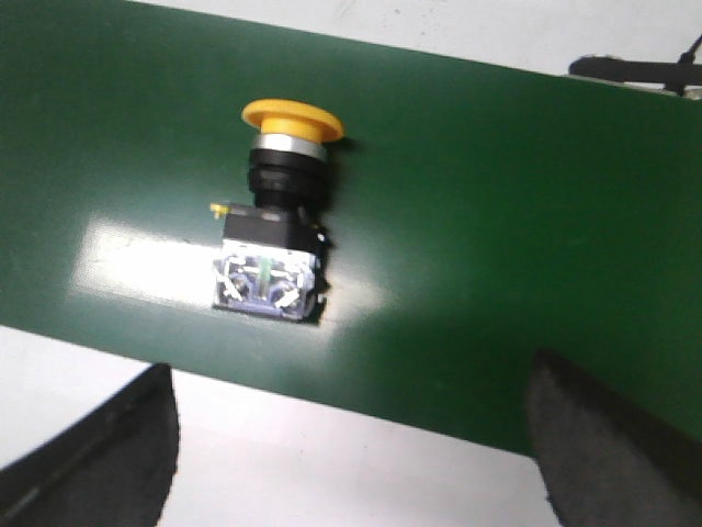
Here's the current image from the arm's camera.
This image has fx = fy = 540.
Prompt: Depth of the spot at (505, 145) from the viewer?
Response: 8.5 inches

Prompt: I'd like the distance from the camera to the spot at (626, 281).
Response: 8.2 inches

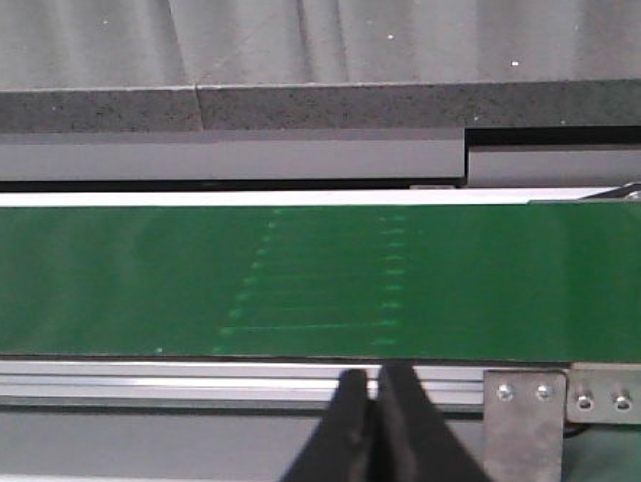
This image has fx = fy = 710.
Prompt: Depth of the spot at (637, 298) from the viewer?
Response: 12.7 inches

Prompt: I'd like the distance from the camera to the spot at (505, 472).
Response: 12.5 inches

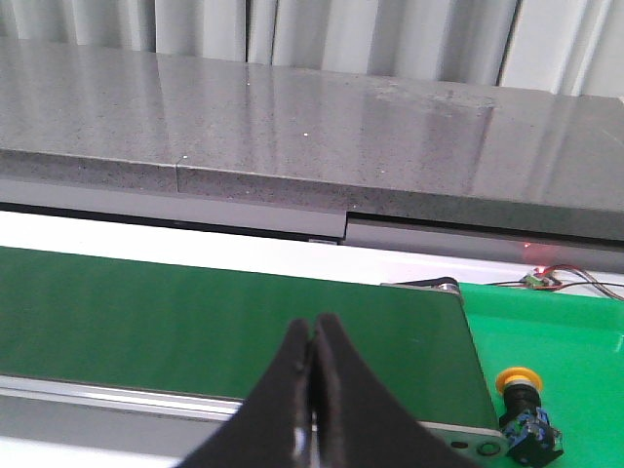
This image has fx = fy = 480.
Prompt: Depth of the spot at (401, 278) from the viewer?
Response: 23.3 inches

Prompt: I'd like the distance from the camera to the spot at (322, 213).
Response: 25.0 inches

